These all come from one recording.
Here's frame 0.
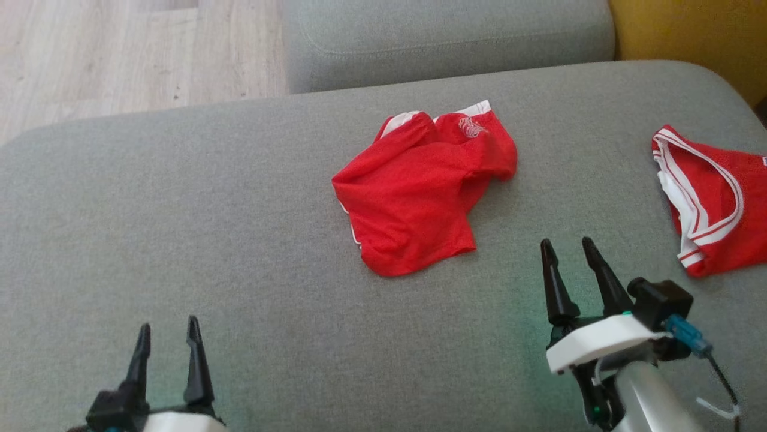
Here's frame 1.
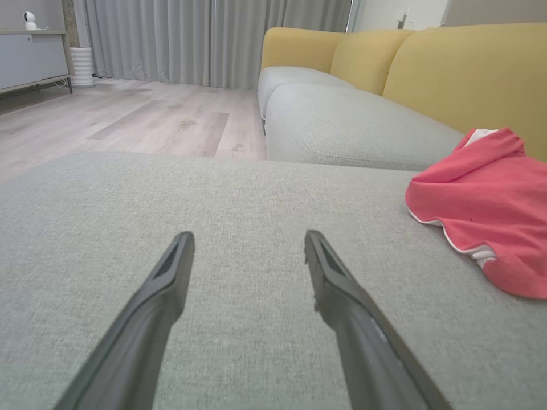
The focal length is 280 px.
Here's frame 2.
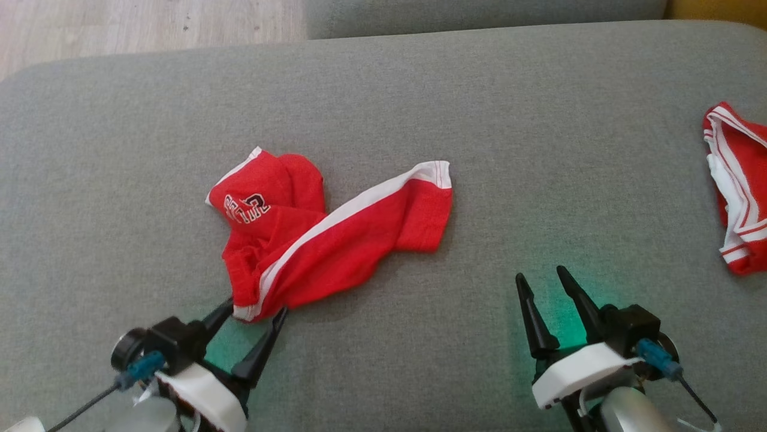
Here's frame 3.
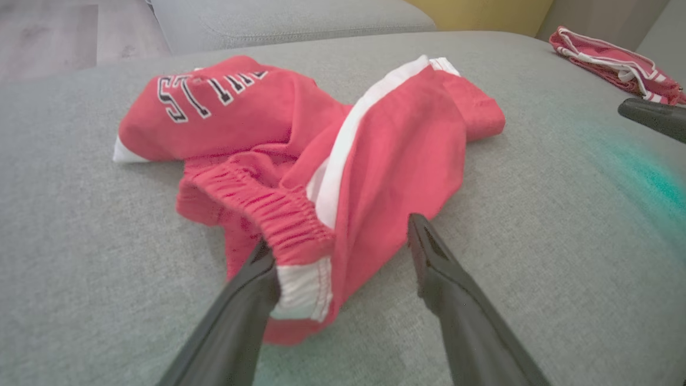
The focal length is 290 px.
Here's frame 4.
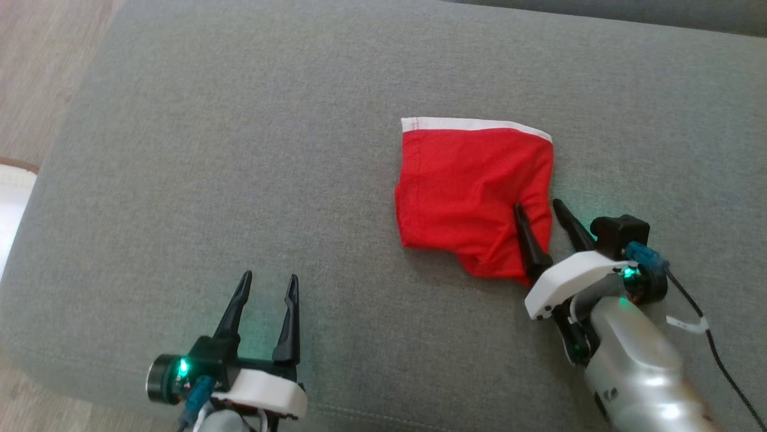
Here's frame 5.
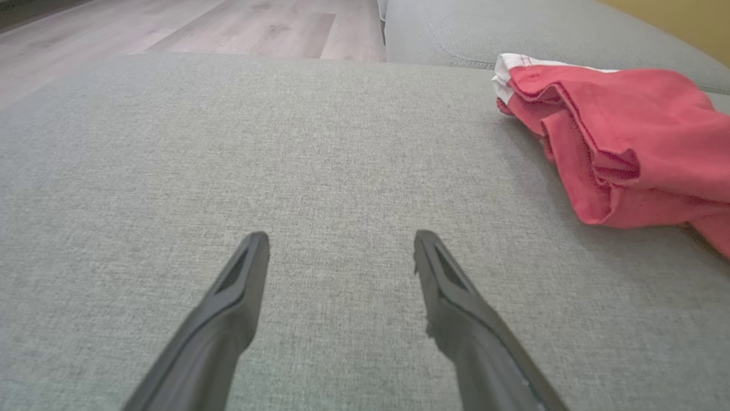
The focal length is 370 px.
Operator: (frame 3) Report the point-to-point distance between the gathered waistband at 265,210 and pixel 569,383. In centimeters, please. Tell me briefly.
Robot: Just about 16.0 centimetres.
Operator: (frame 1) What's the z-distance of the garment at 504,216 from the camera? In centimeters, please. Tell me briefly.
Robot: About 25.1 centimetres from the camera.
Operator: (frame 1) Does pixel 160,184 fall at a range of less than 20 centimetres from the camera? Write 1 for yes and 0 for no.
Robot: 0
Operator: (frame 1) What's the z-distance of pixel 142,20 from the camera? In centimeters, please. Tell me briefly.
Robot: 311.1 centimetres, roughly.
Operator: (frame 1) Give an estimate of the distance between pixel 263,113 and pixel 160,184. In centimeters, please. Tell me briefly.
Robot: Best guess: 158.7 centimetres.
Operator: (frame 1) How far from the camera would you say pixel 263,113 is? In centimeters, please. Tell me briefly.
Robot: Looks like 180.3 centimetres.
